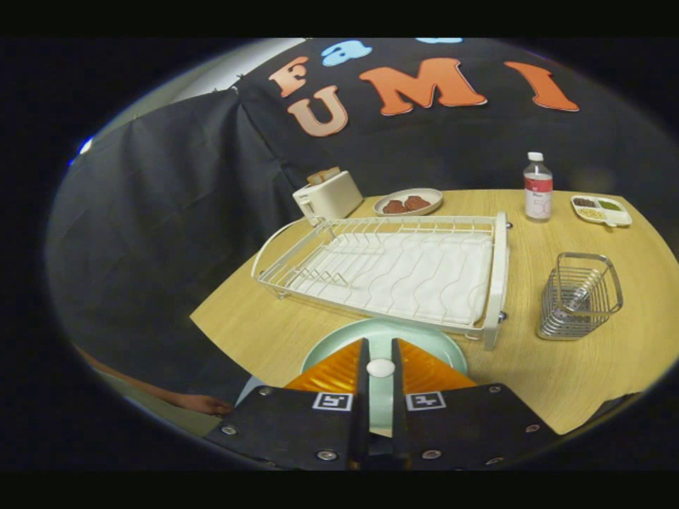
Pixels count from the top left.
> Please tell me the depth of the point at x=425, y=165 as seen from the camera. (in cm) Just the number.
58.1
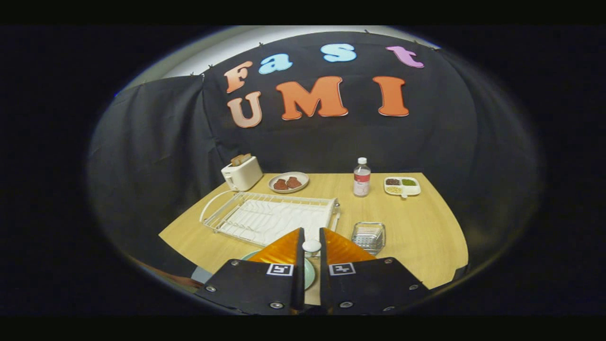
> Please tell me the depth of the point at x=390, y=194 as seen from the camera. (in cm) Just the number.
46.1
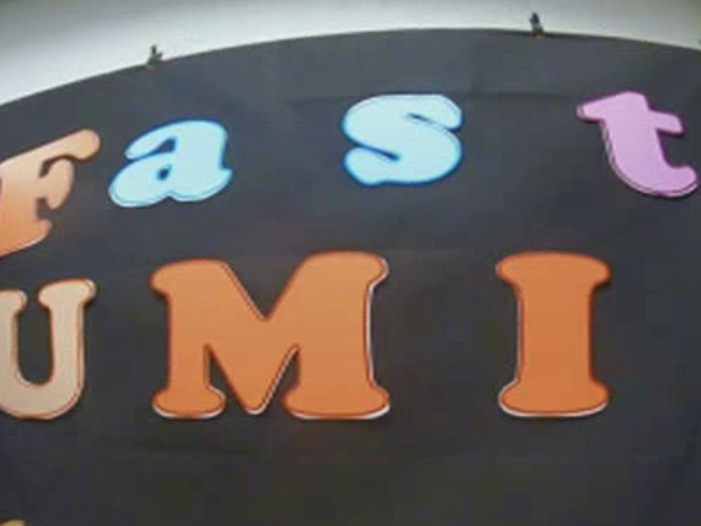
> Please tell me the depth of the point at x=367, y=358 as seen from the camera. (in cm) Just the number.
69.2
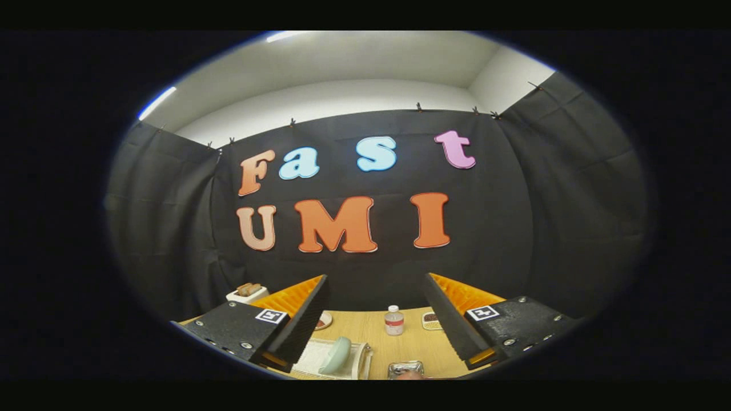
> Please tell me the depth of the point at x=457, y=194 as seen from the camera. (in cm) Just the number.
62.0
